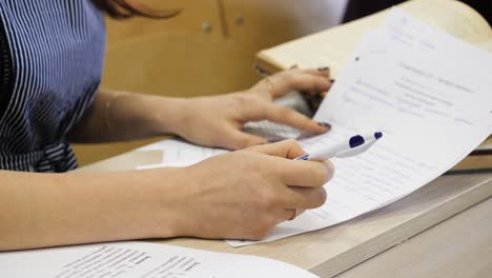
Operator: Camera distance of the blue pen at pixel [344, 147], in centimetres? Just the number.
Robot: 86.3
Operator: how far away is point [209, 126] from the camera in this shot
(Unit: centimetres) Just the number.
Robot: 106.6
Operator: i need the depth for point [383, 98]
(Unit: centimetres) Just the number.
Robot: 103.5
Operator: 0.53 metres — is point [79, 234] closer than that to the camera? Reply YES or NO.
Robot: NO
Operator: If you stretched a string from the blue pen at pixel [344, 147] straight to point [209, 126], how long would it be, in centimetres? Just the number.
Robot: 23.2
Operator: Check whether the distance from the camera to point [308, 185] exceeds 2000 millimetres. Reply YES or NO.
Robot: NO
